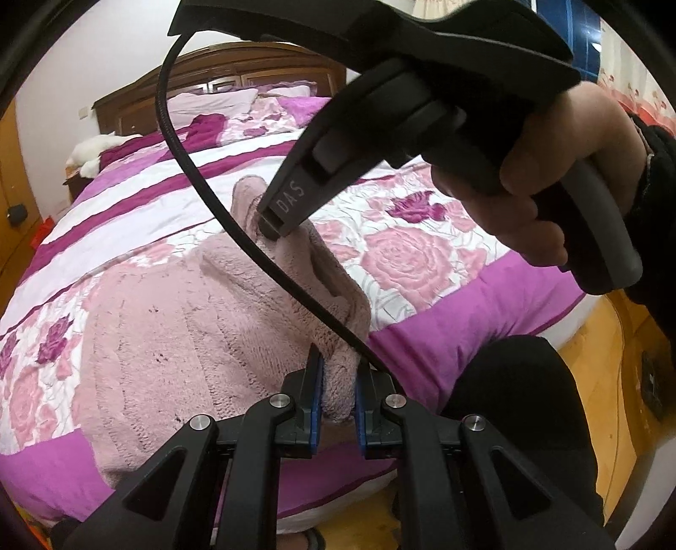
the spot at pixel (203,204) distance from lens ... 16.1 inches
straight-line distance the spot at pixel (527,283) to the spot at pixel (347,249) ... 9.6 inches
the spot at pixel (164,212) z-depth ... 15.7 inches
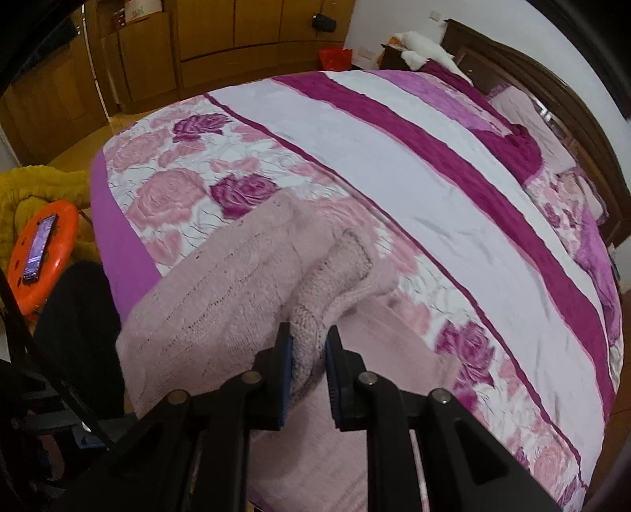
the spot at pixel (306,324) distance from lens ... 4.8 inches
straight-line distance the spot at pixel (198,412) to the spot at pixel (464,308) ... 12.5 inches
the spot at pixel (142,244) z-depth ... 10.0 inches
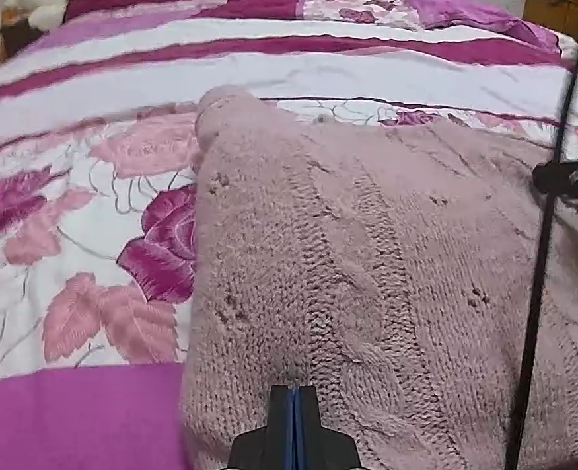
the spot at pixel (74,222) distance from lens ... 8.1 inches
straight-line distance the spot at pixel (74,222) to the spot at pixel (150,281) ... 2.8 inches
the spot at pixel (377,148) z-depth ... 7.8 inches
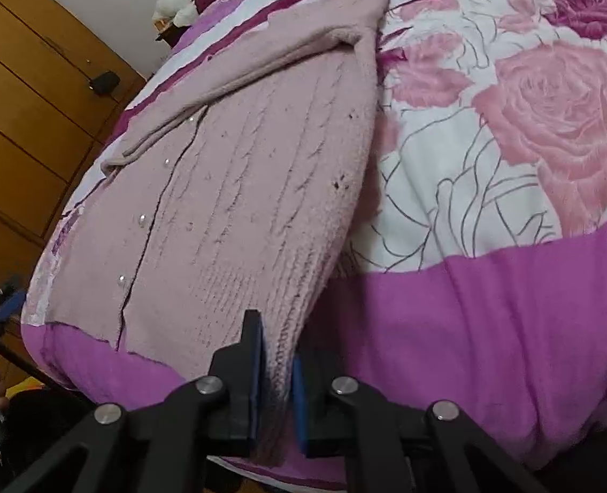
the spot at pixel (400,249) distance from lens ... 5.3 inches
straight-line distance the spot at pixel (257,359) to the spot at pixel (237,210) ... 4.6 inches
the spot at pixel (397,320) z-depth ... 4.9 inches
